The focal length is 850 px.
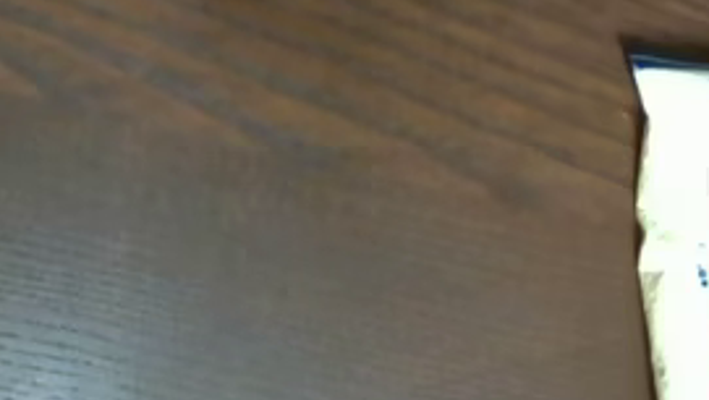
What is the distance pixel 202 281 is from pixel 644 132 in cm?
17.4

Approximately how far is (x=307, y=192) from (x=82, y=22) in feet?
0.314

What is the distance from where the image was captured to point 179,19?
289 millimetres

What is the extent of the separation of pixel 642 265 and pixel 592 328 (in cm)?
3.0

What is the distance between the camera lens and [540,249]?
0.319m

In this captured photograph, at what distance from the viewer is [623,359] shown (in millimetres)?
329

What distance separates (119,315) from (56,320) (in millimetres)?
20

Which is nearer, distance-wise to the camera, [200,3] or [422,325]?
[200,3]

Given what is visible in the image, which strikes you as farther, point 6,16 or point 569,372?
point 569,372

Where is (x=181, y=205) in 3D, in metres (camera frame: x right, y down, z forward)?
(-0.059, 0.001, 0.295)

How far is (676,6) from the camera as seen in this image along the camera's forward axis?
321 mm

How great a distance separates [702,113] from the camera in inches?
11.72

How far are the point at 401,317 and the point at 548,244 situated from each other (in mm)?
61

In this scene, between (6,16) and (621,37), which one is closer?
(6,16)

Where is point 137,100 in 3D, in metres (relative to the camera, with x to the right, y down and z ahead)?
(-0.074, -0.034, 0.289)

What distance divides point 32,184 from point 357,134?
11.1cm

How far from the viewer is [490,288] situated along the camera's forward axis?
31.7cm

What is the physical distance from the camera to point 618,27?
31.7cm

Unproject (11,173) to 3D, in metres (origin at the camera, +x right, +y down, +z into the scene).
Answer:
(-0.113, -0.009, 0.285)

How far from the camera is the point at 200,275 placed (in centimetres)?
29.9

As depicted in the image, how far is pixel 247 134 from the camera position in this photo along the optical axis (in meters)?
0.297
